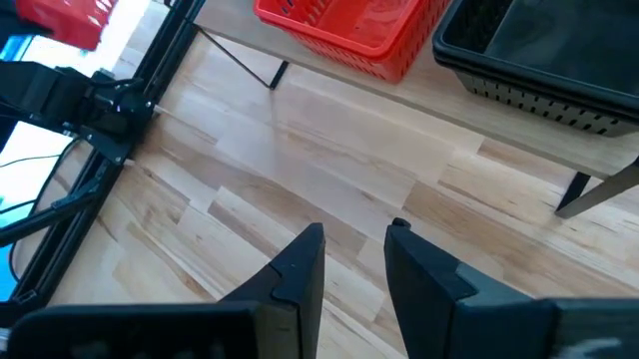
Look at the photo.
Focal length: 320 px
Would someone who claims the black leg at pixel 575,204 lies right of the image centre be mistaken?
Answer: No
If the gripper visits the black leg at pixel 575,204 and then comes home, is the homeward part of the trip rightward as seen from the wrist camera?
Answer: No
